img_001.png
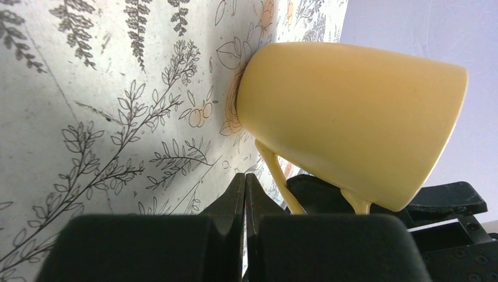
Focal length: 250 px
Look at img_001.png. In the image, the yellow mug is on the right.
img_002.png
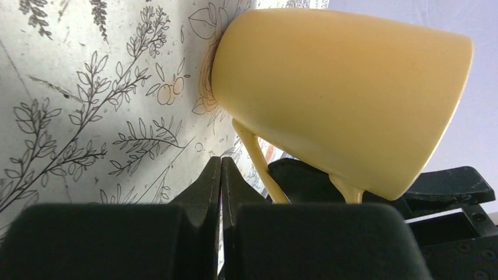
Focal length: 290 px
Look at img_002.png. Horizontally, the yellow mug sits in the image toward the right.
